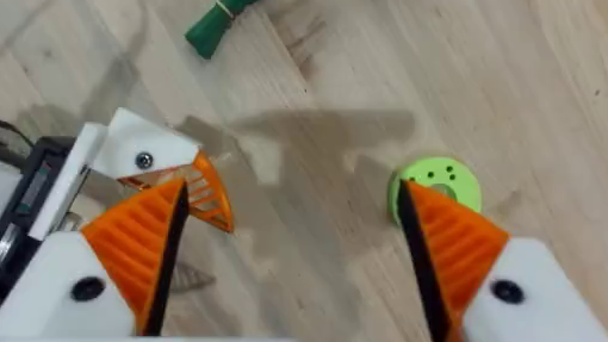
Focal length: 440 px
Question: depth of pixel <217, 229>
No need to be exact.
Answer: That's 17in.

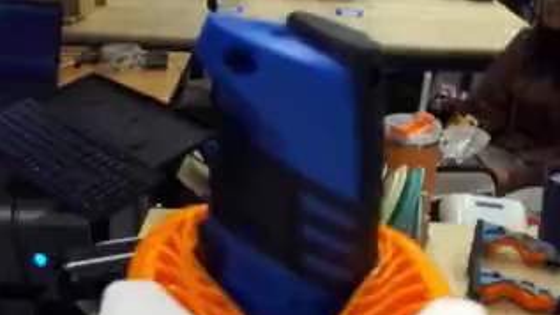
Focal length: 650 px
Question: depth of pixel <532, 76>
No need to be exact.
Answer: That's 70in.

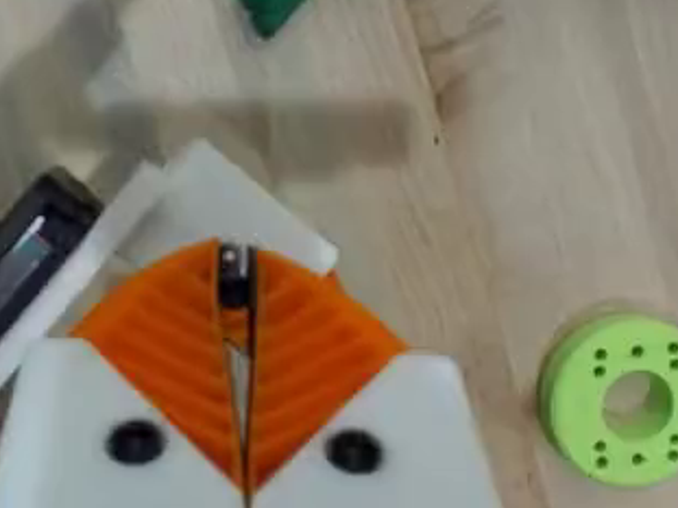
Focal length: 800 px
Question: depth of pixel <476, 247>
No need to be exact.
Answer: That's 17in.

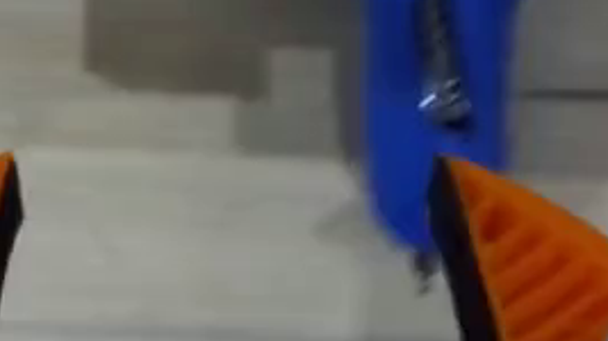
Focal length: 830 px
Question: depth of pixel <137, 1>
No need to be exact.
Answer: That's 11in.

